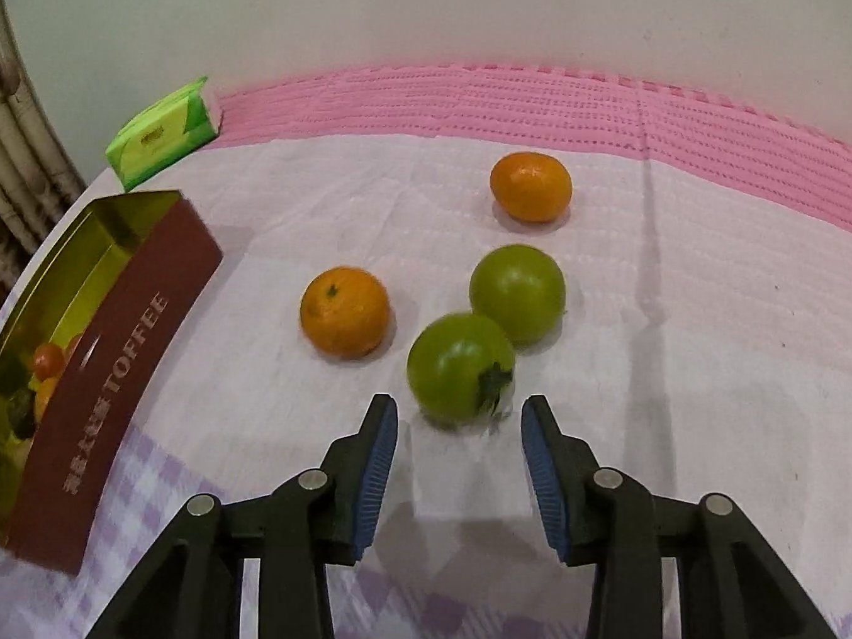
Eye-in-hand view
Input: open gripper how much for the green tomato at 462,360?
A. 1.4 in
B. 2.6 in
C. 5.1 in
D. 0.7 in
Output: A.
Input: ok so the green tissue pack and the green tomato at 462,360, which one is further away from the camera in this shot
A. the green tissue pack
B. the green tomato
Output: A.
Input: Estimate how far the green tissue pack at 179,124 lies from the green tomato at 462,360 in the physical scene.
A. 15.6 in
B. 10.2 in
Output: A.
